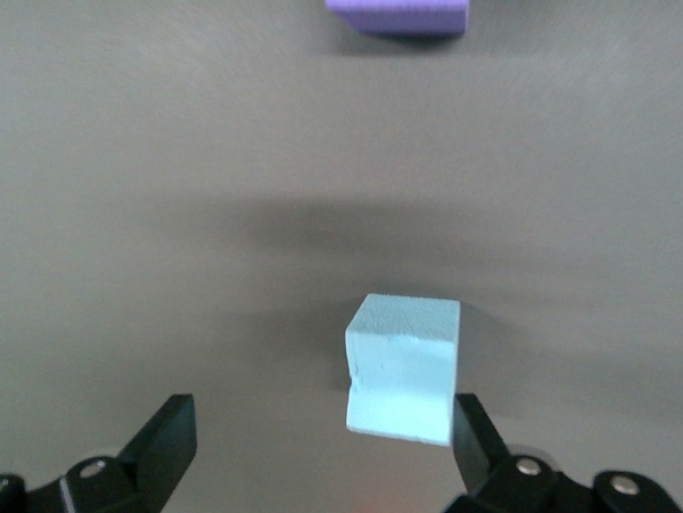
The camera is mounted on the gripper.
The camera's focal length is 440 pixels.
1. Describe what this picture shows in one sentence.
A light blue block sits on a plain greyish surface near the right finger of an open black gripper, with part of a purple block visible at the top edge.
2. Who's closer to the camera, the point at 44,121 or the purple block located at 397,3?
purple block located at 397,3
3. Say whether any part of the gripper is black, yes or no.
Yes, it is.
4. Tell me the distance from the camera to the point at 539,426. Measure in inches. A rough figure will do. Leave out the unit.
11
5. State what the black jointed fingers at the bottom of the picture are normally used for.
Gripping and picking up objects
